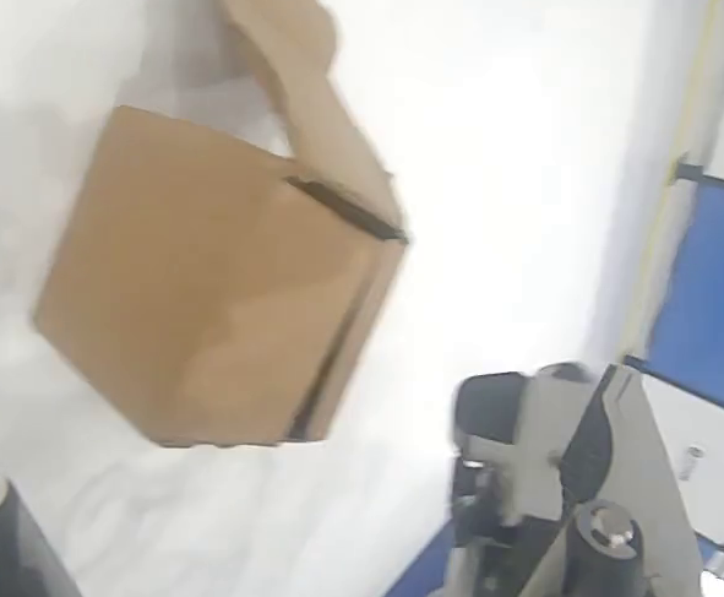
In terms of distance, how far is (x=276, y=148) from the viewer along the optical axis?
10.01 inches

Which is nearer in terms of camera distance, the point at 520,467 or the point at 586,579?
the point at 586,579

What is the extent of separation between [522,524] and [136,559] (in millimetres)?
204

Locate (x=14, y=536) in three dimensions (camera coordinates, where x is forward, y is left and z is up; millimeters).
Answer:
(73, 48, -32)

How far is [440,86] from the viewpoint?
0.327 meters

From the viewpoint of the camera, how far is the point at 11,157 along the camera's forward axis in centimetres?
17.1

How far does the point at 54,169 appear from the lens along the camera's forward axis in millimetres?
183

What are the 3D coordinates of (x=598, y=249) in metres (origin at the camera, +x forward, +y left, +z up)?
(0.655, -0.251, 0.051)

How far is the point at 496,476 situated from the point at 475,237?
0.260 metres

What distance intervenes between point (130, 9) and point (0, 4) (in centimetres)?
4.0

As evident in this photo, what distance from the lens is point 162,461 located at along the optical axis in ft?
0.894

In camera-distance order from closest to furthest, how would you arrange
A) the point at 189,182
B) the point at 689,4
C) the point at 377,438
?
the point at 189,182 < the point at 377,438 < the point at 689,4

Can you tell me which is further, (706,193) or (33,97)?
(706,193)

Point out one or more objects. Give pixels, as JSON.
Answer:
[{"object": "carton", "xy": [206, 287]}]

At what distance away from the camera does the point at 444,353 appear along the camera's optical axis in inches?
18.36

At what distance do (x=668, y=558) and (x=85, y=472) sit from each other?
0.226 meters

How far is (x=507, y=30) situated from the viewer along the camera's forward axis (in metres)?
0.356

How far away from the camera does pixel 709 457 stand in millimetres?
4063
